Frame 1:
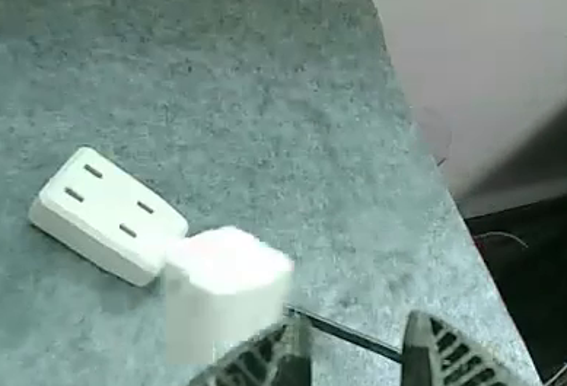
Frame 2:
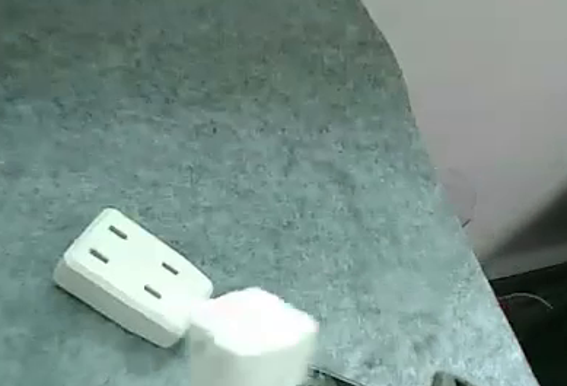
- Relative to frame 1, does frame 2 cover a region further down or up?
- Up.
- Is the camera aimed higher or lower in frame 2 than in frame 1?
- Higher.
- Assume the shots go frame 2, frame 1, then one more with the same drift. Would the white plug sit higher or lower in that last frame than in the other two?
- Higher.
